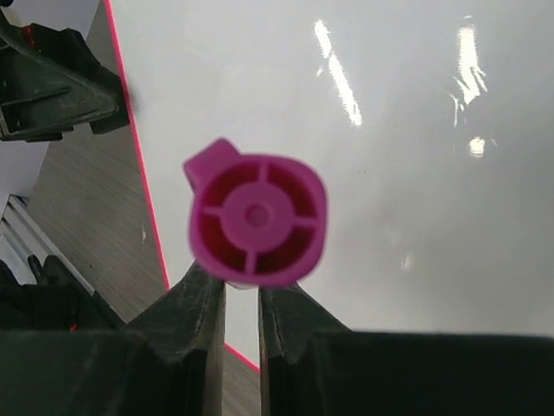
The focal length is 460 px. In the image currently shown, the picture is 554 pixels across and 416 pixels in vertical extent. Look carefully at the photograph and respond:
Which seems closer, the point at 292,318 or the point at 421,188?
the point at 292,318

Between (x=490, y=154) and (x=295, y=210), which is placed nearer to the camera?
(x=295, y=210)

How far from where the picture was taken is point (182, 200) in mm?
342

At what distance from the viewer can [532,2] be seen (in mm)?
148

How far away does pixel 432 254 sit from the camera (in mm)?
206

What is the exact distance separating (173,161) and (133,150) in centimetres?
25.7

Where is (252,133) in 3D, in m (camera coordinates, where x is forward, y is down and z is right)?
(0.259, -0.042, -0.014)

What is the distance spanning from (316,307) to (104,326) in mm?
496

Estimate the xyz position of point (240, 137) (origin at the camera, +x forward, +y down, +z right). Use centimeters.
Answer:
(26.7, -4.1, -2.1)

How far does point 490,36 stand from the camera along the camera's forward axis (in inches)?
6.28

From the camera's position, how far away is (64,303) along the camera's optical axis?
54.3 centimetres

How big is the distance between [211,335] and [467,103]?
0.14 m

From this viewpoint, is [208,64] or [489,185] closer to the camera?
[489,185]

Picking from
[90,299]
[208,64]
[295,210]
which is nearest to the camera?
[295,210]

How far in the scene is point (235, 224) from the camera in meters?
0.07

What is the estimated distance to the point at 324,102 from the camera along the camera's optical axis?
21.7cm

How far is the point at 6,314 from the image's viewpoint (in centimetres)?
47.6

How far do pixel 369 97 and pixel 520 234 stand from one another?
0.08 metres

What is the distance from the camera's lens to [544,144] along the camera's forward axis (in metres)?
0.16

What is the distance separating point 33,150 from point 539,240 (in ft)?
2.62

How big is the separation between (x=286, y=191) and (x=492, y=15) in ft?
0.42

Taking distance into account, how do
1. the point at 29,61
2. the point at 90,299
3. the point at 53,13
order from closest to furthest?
the point at 29,61 → the point at 90,299 → the point at 53,13

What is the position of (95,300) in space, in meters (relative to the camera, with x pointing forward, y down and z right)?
(0.554, 0.115, -0.226)
